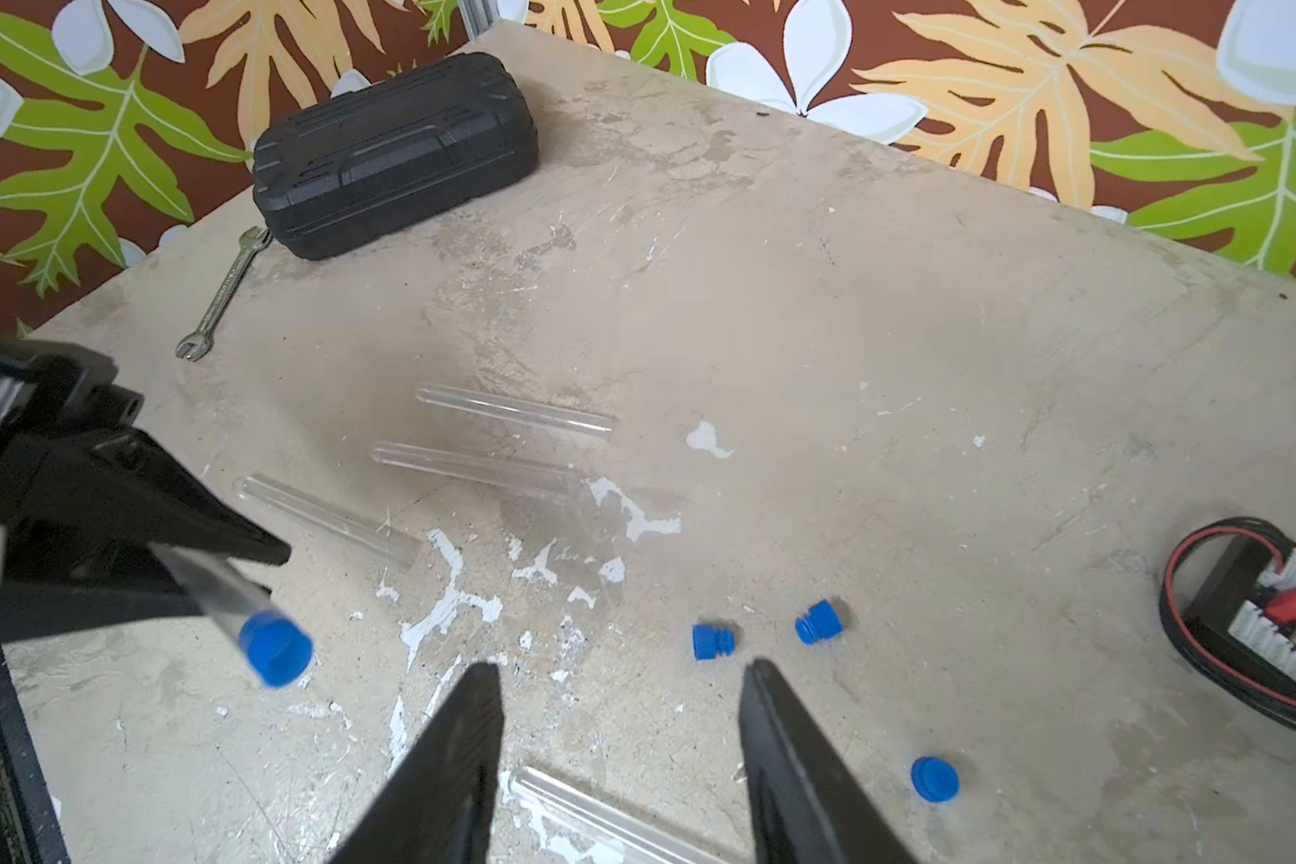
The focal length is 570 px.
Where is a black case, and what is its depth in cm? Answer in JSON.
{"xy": [427, 140], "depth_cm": 48.8}
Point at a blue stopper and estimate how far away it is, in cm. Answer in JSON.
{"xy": [275, 644], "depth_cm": 17.2}
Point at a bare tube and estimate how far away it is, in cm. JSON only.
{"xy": [465, 400], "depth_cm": 40.2}
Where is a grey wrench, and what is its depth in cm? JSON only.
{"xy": [196, 343], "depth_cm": 47.9}
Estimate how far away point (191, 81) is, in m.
0.577
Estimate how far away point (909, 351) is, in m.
0.385
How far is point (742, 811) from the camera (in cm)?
26.2
